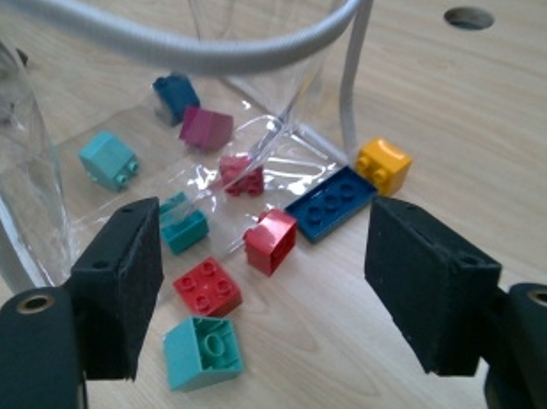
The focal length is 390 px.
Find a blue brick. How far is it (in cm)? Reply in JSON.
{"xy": [108, 156], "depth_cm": 30.7}
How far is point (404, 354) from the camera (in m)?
0.22
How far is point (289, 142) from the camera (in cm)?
32.9
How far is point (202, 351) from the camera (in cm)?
21.4
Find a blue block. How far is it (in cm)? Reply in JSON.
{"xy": [335, 200], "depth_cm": 27.8}
